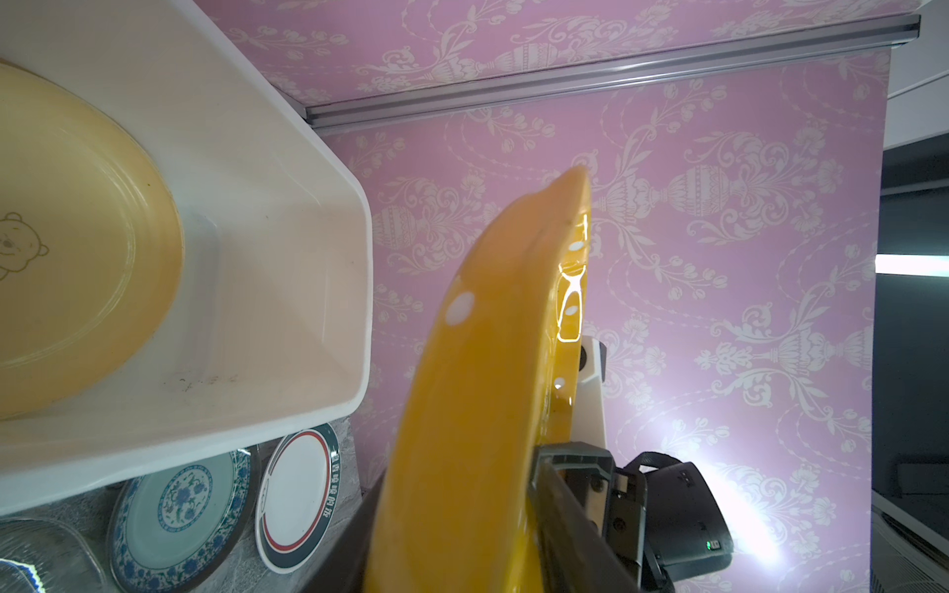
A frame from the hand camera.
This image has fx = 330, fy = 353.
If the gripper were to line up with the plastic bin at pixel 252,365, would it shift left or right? Hmm, left.
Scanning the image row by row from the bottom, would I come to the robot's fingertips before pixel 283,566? No.
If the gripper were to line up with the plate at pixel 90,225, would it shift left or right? Hmm, left.
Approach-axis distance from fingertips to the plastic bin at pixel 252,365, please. 23 cm ahead.
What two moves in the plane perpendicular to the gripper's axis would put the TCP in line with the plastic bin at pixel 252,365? The gripper should go 24 cm to the left and 15 cm down.
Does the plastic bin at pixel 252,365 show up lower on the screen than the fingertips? No.
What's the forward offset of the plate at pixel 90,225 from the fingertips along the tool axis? That'd be 18 cm.
